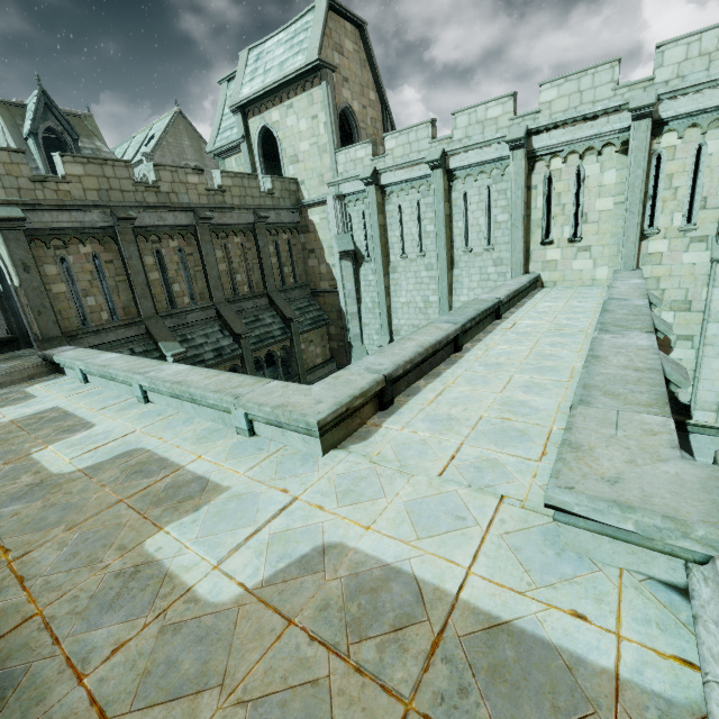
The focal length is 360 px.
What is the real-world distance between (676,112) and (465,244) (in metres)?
7.48

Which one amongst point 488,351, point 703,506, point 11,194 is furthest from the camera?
point 11,194

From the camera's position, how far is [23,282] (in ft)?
36.8

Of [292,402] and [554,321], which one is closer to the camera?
[292,402]

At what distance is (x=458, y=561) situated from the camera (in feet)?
9.23

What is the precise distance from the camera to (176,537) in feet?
11.3

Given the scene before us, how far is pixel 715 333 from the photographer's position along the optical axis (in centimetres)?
1168

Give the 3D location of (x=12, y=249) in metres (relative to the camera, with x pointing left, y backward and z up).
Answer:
(10.57, -10.96, 3.34)

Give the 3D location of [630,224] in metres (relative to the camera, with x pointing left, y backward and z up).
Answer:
(-9.17, -12.16, 4.58)

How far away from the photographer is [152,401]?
707 cm

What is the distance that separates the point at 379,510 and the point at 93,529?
2947 millimetres

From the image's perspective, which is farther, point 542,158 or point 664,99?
point 542,158

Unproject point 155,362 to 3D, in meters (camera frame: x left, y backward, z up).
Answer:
(4.41, -7.77, -0.06)

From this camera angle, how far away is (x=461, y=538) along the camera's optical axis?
3.02m

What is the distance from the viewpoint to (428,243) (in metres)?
17.0

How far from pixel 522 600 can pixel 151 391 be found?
6.77m

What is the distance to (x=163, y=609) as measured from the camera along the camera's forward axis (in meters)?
2.73

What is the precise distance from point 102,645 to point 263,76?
2358 cm

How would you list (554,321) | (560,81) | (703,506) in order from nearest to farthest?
(703,506)
(554,321)
(560,81)

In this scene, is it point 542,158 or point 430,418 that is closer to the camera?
point 430,418

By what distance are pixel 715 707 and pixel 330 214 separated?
19931mm

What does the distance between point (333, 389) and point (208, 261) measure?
1367cm

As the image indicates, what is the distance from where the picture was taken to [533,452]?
4082mm
